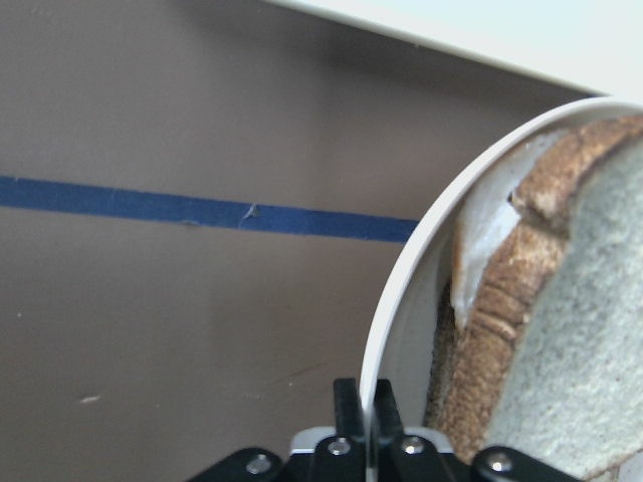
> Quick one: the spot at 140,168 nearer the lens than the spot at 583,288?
no
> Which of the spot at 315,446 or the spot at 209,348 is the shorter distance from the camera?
the spot at 315,446
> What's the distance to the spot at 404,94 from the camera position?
approximately 18 centimetres
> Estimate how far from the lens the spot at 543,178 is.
approximately 11 centimetres
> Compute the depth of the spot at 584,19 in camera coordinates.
approximately 19 centimetres
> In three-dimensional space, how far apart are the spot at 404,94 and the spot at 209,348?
approximately 12 centimetres
